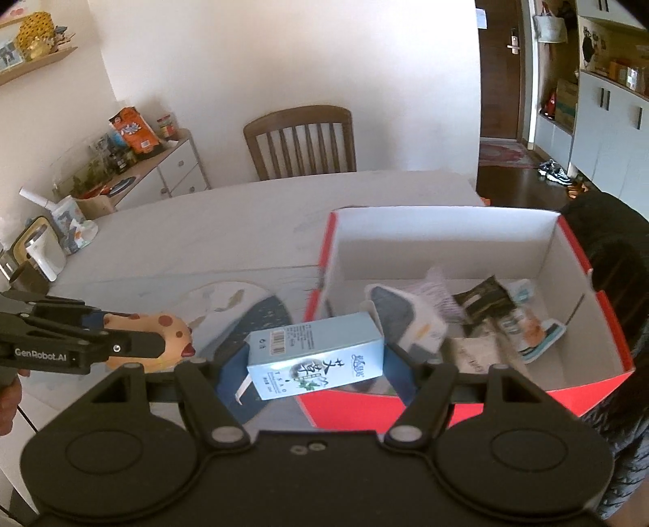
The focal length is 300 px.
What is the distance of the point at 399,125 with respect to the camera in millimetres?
1120

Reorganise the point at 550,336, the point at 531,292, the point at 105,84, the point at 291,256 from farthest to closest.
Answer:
the point at 105,84, the point at 291,256, the point at 531,292, the point at 550,336

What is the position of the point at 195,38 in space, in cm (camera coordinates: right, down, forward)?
(-51.4, -99.5, 87.6)

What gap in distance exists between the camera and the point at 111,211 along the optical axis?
0.79m

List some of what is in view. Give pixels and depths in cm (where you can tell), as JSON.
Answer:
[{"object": "red box", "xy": [466, 411]}, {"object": "wooden chair", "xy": [301, 141], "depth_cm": 121.0}, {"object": "light blue carton", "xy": [316, 354], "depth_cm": 13.0}]

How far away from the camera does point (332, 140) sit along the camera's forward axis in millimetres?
1155

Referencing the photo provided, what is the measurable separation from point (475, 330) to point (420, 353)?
6.8cm

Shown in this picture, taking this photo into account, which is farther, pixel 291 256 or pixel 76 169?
pixel 76 169

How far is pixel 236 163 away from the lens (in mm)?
1314

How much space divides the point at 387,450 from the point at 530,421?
1.38 inches

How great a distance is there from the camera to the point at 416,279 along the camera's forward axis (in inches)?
14.90

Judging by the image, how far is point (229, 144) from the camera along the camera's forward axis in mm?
1246

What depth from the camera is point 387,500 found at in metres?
0.04

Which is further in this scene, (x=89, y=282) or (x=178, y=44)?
(x=178, y=44)

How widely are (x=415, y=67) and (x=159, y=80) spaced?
1105 mm

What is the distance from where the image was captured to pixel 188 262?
50.6cm

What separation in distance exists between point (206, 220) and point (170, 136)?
85.3 cm

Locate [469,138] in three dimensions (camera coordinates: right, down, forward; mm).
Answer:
(655, -610, 1101)
